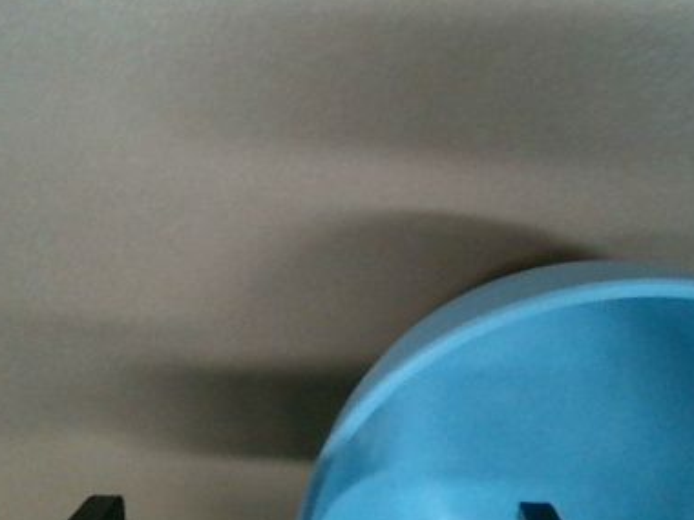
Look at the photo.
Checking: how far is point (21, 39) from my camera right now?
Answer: approx. 6.6 in
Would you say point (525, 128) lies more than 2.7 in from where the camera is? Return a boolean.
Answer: true
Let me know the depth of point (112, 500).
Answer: approx. 5.8 in
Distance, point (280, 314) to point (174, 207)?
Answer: approx. 1.5 in
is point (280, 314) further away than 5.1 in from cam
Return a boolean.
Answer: true
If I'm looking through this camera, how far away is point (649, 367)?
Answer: approx. 7.3 in
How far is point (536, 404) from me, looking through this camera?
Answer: approx. 7.6 in
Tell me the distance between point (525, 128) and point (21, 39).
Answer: approx. 4.8 in
